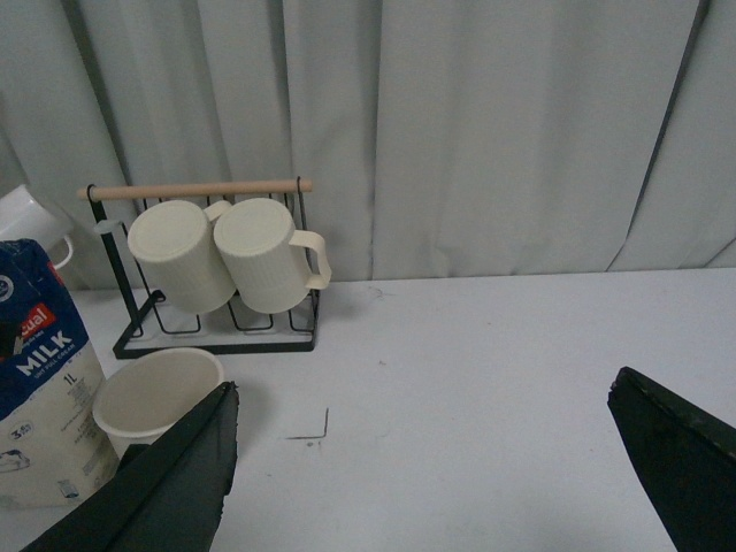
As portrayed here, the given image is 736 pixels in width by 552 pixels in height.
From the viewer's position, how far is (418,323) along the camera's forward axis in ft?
1.84

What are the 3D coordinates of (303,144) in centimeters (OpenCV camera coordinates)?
(-7.2, -15.2, 50.6)

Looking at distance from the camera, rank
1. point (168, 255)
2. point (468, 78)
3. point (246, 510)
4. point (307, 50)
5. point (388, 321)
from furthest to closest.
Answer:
point (388, 321), point (468, 78), point (307, 50), point (168, 255), point (246, 510)

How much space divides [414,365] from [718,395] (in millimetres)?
304

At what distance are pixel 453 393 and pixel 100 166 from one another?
0.47 meters

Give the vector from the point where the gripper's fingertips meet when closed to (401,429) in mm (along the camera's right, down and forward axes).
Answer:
(23, 114, 320)

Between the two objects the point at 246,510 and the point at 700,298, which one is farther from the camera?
the point at 700,298

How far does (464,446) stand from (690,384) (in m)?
0.26

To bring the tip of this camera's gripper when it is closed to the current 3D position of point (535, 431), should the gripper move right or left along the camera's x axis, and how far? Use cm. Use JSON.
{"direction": "right", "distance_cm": 14.5}

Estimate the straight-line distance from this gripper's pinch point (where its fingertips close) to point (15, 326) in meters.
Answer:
0.28

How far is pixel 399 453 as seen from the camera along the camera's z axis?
39.7 centimetres

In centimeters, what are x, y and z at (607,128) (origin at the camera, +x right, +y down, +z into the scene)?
(27.1, -17.4, 51.5)

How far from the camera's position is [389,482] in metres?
0.37

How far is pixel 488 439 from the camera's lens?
1.345ft

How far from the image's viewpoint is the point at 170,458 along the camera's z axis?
0.255 ft

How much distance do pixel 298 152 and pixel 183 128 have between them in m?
0.13

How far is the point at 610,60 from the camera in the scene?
47.5 centimetres

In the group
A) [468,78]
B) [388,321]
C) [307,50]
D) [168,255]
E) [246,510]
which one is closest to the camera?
[246,510]

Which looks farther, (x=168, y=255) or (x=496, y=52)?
(x=496, y=52)

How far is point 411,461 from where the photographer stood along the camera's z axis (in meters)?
0.39

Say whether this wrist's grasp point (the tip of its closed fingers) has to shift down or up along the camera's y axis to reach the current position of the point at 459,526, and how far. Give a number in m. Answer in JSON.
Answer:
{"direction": "down", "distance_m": 0.161}

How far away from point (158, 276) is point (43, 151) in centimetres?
22.6

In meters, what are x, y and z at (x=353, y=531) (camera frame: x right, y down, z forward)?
(-0.011, 0.187, 0.339)

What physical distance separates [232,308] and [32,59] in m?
0.33

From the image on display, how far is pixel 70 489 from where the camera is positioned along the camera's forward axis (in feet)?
1.14

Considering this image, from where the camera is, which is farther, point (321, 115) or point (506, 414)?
point (321, 115)

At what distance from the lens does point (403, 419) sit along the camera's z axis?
1.416ft
